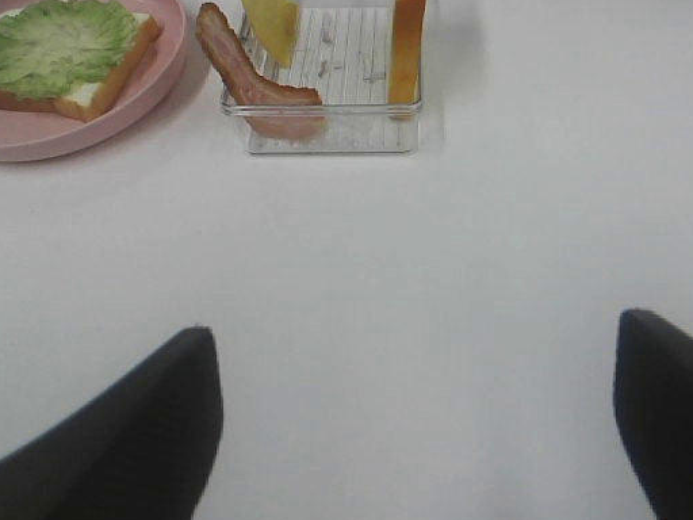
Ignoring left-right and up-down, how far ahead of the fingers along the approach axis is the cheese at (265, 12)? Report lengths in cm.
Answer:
43.3 cm
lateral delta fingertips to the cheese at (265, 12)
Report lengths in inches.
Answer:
left: 3.9 in
